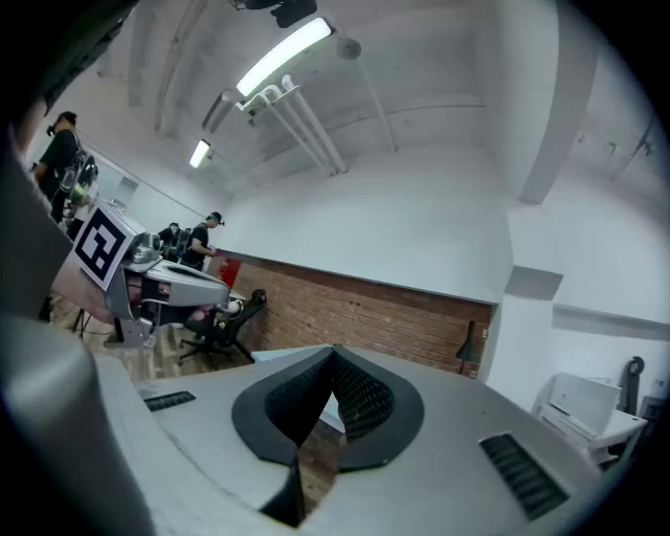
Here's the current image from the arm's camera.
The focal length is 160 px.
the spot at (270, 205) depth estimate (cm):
270
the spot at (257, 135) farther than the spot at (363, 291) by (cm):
60
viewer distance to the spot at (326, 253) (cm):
163
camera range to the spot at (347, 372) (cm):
9
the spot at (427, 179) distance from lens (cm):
133
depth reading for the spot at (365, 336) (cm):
128
